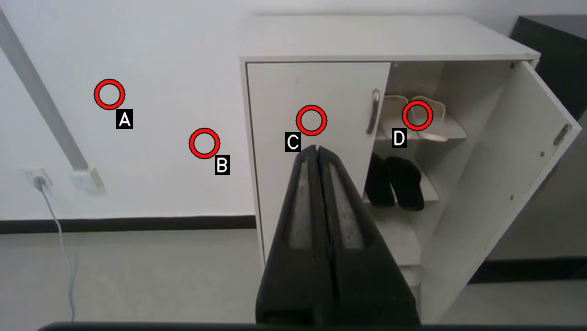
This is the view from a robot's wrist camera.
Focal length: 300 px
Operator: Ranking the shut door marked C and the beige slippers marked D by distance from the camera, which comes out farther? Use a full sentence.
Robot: For the shut door marked C versus the beige slippers marked D, the deeper object is the beige slippers.
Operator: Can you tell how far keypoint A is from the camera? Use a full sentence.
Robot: The z-distance from the camera to keypoint A is 78.2 cm.
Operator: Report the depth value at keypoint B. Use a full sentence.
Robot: Keypoint B appears at a camera distance of 89.3 cm.
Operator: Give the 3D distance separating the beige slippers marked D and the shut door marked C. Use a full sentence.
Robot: A straight line from the beige slippers marked D to the shut door marked C would be 30.4 cm long.
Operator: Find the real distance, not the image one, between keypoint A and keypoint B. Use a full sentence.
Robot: Keypoint A and keypoint B are 27.0 cm apart.
